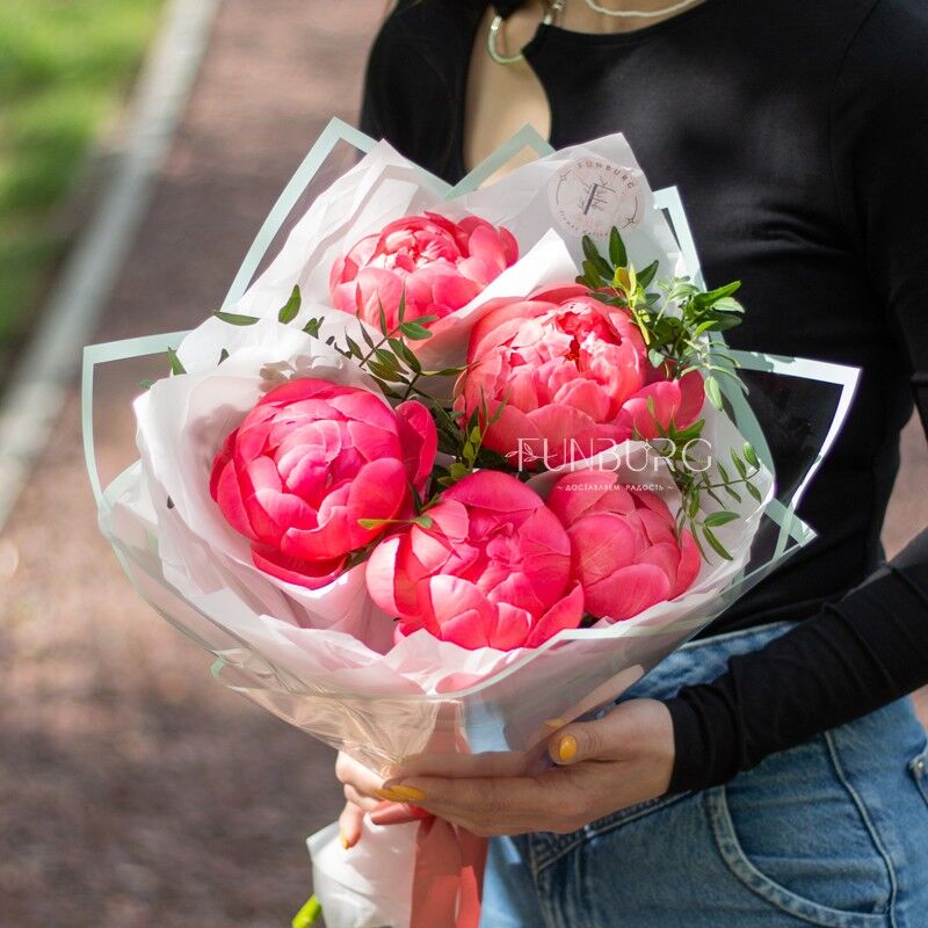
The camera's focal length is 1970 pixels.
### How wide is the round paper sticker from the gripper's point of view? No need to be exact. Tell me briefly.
I'd put it at 2 inches.

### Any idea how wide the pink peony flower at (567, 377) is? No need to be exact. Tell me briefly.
I'd say 4 inches.

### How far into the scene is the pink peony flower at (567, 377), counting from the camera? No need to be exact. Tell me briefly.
It's about 36 inches away.

